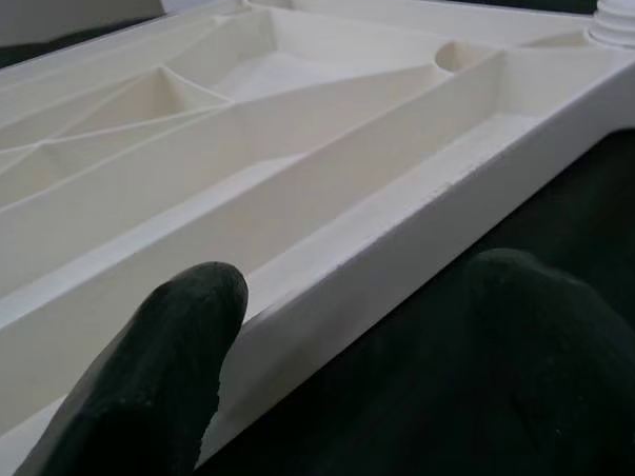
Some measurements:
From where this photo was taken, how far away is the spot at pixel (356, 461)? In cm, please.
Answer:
11.0
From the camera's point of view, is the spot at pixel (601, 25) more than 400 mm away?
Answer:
no
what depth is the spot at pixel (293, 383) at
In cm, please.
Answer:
12.4
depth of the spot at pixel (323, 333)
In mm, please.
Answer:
123
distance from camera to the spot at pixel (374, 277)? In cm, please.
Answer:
12.8
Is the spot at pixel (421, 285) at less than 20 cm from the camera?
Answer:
yes
